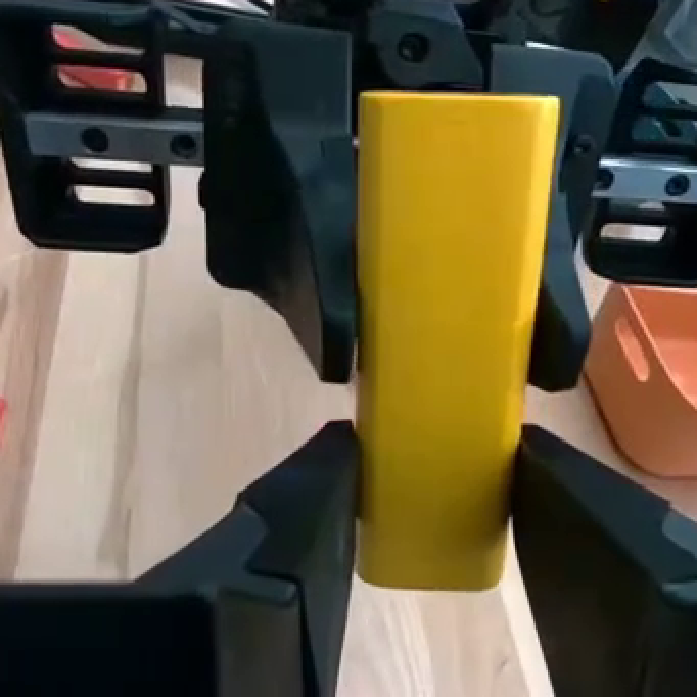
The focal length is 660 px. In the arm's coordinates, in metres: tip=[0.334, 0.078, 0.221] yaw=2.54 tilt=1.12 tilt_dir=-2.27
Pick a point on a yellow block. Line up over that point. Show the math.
Yellow block: pixel (458, 330)
Where the gripper would land: (435, 444)
Gap right in the picture: about -0.005 m (measured in the arm's xy plane; from this camera angle, the point appears right of the landing spot)
Gap up in the picture: about 0.000 m
Picture right, in the arm's axes = (cos(yaw), sin(yaw)) = (cos(2.54), sin(2.54)) = (-0.824, 0.566)
Picture up, in the arm's axes = (-sin(yaw), cos(yaw)) = (-0.566, -0.824)
Move = gap right * picture right + gap up * picture up = -0.005 * (-0.824, 0.566) + 0.000 * (-0.566, -0.824) = (0.004, -0.003) m
New position = tip + move = (0.334, 0.078) + (0.004, -0.003) = (0.338, 0.075) m
Length of the move = sqrt(0.004^2 + (-0.003)^2) = 0.005 m
Lined up to begin with (within 0.02 m)? 0.005 < 0.02, so yes
